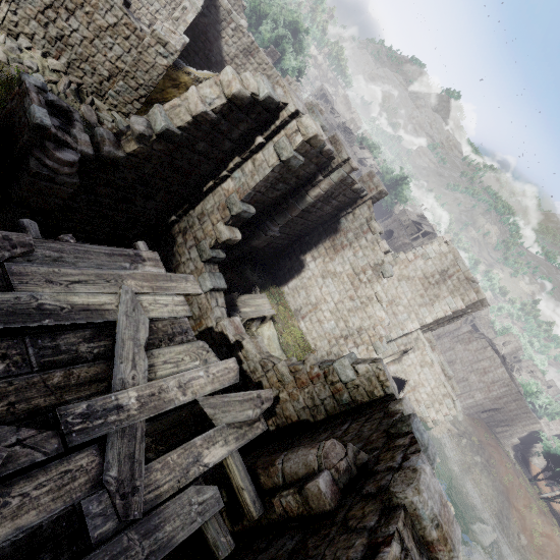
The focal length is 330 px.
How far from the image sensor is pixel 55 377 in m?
3.18

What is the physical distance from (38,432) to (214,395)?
2.04 metres

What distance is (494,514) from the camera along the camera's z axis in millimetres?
34007

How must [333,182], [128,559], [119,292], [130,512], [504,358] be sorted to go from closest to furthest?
[128,559] < [130,512] < [119,292] < [333,182] < [504,358]

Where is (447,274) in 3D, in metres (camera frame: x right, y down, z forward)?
(10.74, -0.33, 20.25)

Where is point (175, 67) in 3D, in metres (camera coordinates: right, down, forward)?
(-4.80, -9.86, 15.97)

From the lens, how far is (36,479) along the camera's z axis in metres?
2.62

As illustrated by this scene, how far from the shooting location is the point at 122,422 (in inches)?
128

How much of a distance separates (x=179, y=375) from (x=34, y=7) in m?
18.1

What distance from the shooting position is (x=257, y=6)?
55.0 metres

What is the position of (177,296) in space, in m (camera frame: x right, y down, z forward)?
(-1.53, 0.26, 5.01)

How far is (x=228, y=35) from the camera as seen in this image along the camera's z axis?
23.2 meters

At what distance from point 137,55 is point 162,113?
29.7 ft

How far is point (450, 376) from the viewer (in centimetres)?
2285

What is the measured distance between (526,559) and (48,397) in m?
51.2

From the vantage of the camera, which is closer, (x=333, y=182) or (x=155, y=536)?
(x=155, y=536)

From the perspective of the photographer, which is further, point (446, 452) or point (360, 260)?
point (446, 452)

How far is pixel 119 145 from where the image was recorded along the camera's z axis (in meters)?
9.26

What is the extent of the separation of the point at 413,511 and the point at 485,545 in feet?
134

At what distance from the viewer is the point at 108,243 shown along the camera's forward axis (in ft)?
40.8

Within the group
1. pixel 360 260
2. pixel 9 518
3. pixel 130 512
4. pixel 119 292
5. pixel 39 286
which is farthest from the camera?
pixel 360 260

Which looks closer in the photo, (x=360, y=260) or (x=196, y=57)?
(x=360, y=260)

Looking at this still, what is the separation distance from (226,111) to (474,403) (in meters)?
46.1
